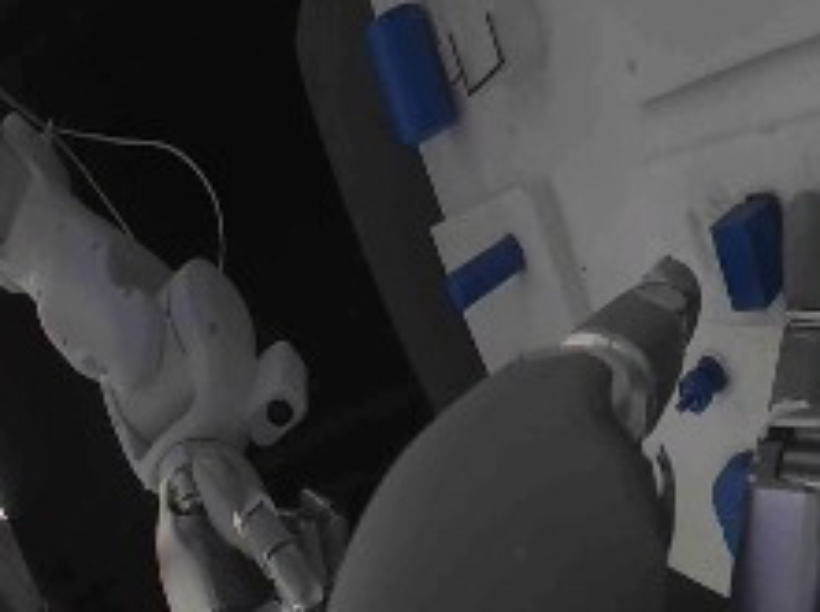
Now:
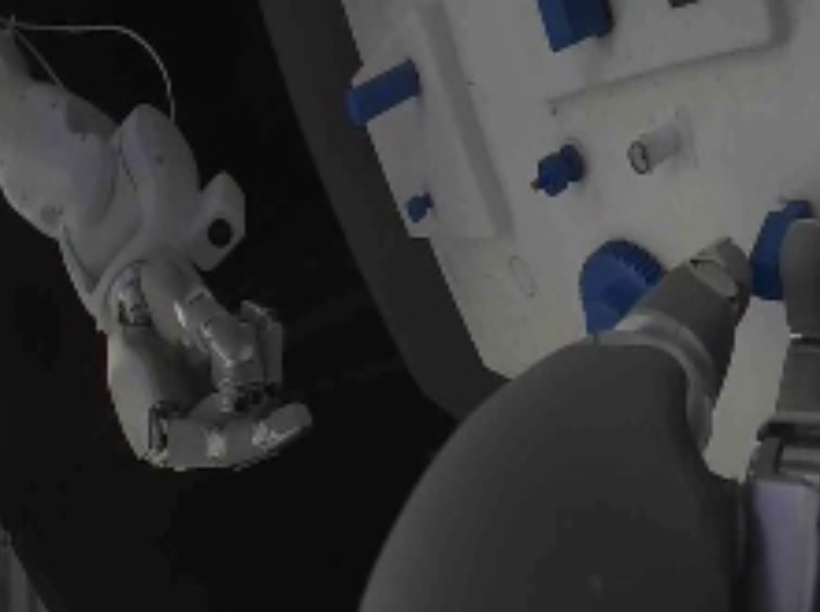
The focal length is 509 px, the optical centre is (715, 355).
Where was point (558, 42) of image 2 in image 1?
[743, 299]
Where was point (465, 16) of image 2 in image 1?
[583, 205]
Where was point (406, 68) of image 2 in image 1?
[507, 244]
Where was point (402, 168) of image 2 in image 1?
[493, 330]
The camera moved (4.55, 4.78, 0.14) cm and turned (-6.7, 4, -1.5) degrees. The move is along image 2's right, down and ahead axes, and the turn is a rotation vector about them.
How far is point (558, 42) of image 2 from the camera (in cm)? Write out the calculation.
Match in image 1: (743, 299)
Lens distortion: too large to triangulate
Depth by eye ~ 13.9 cm
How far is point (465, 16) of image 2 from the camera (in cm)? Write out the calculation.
Match in image 1: (583, 205)
Lens distortion: too large to triangulate
Depth by eye ~ 19.9 cm
